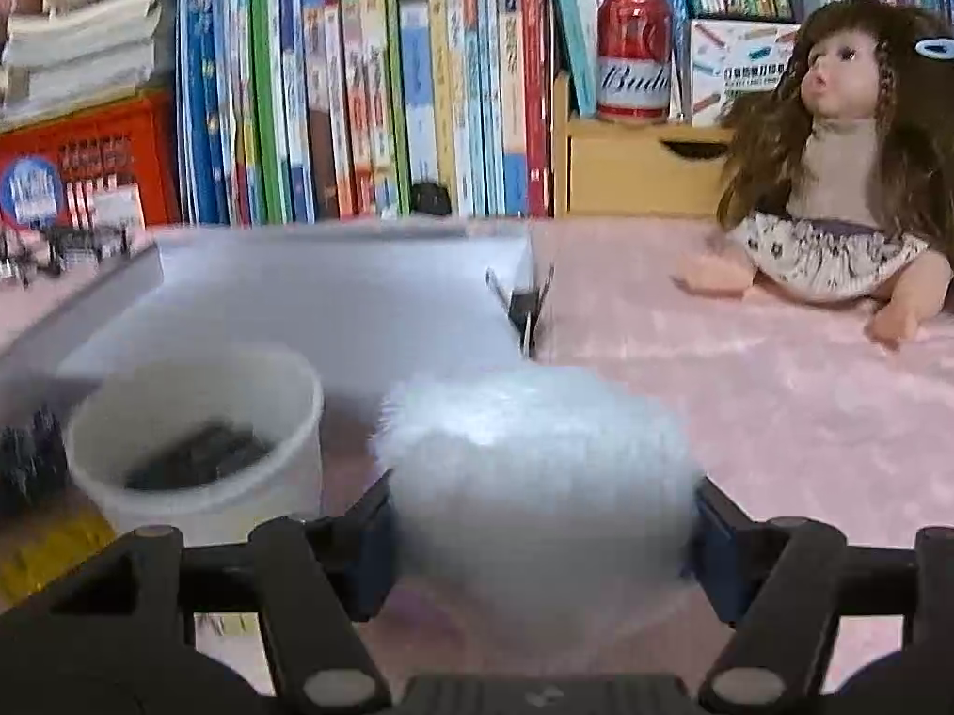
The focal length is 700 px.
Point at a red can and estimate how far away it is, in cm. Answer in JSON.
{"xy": [630, 21], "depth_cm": 55.2}
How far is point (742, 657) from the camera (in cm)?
6.2
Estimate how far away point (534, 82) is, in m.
0.598
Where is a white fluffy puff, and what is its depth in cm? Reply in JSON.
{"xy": [542, 488], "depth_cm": 12.6}
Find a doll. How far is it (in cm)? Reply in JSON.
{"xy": [861, 182], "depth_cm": 44.1}
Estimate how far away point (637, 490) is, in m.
0.126
